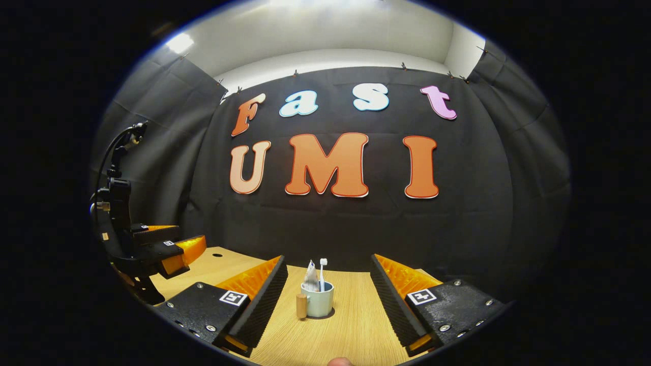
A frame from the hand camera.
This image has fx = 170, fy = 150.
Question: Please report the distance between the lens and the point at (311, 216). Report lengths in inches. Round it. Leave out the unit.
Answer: 27

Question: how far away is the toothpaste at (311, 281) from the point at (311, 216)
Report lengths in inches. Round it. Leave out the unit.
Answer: 16

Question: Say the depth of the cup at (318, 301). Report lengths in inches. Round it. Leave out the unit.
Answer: 11

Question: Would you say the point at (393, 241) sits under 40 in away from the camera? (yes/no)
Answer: Yes.

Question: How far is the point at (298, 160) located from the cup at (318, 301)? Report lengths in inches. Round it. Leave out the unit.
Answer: 25

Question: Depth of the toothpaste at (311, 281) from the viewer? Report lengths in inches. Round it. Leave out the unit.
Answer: 12

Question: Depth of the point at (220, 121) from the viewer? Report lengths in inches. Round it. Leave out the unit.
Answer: 35

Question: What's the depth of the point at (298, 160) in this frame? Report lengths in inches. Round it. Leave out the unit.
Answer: 28

